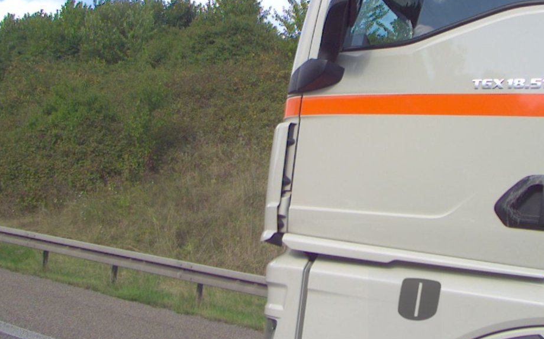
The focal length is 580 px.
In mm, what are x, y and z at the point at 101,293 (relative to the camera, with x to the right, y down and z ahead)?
(-2983, 2101, 10056)

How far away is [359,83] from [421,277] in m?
0.81

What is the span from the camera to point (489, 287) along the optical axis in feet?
7.00

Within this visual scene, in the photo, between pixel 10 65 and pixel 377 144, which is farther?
pixel 10 65

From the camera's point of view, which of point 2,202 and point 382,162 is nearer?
point 382,162

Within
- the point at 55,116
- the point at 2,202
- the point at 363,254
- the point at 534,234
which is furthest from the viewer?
the point at 55,116

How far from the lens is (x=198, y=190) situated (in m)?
16.9

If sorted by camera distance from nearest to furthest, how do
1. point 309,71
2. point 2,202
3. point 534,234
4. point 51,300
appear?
point 534,234
point 309,71
point 51,300
point 2,202

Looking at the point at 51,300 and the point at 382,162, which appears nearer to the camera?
the point at 382,162

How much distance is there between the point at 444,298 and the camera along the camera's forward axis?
2160 mm

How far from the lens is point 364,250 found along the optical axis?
2.37 m

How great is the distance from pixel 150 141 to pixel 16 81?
16.4 meters

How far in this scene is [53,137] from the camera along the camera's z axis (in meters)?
20.8

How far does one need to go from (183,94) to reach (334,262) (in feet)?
73.5

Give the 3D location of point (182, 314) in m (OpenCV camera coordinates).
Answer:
(-1.36, 2.12, 8.69)

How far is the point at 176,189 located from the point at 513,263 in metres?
16.1

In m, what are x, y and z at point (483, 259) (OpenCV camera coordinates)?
(0.78, 0.32, 2.15)

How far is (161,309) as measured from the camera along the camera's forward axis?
352 inches

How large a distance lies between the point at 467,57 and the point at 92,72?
113ft

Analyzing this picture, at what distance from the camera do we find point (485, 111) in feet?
7.29

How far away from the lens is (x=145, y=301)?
976 centimetres

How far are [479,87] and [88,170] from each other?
1836 cm

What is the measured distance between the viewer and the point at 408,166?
7.69 ft
